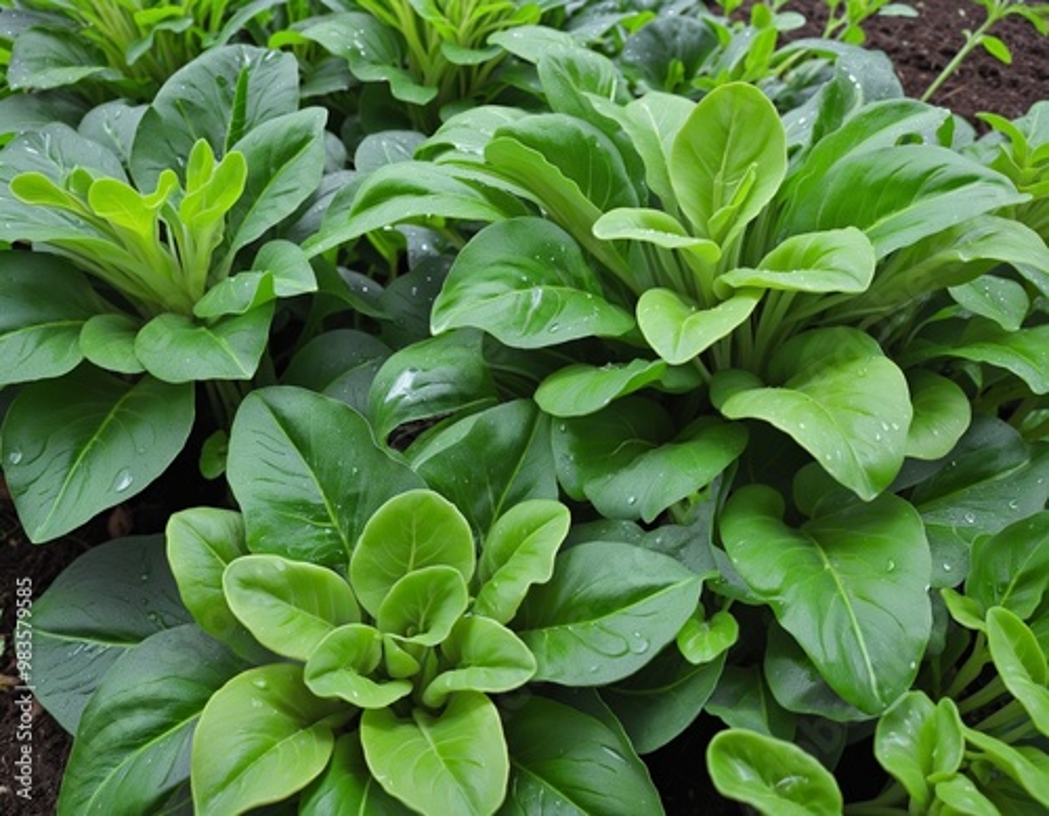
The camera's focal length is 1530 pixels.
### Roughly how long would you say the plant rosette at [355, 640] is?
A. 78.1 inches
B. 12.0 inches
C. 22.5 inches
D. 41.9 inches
B

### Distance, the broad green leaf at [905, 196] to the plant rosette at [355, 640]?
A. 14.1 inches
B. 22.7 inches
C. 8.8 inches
A

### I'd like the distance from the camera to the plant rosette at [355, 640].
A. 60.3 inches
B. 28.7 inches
B

